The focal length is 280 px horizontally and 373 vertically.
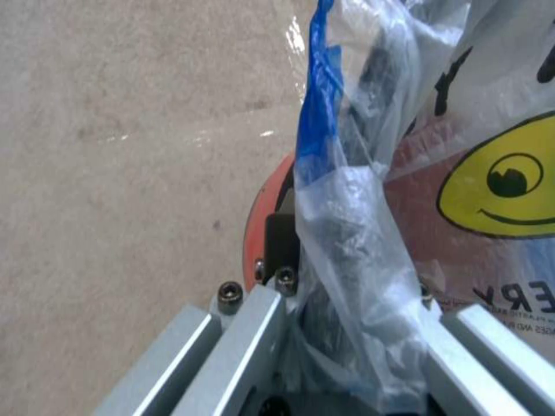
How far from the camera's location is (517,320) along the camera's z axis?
0.15 metres

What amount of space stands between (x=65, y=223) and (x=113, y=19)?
11.35 inches

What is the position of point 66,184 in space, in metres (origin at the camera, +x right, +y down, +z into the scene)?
(-0.320, -0.025, 0.425)

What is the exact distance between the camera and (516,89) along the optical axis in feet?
0.39

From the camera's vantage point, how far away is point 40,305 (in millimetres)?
384

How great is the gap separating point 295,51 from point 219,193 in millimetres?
290

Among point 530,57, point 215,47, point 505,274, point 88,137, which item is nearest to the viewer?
point 530,57

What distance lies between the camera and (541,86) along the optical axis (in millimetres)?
117

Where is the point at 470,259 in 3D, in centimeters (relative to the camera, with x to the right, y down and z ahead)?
(10.8, 2.3, 15.7)

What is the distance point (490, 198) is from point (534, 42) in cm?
5.4

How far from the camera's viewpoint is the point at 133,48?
1.647 feet

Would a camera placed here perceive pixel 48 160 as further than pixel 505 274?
Yes

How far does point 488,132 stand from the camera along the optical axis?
0.13m

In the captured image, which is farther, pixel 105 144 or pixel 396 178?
pixel 105 144

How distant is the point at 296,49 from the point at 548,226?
535 mm

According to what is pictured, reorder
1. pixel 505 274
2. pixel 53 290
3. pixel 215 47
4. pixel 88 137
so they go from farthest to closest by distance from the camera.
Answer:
1. pixel 215 47
2. pixel 88 137
3. pixel 53 290
4. pixel 505 274

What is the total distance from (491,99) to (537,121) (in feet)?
0.07

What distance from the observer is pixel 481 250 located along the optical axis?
15.2 cm

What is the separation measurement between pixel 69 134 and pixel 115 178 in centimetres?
8.7

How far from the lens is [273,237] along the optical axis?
10.9cm

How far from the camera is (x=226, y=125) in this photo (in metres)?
0.52

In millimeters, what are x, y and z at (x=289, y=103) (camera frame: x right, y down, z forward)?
(24, -154, 561)
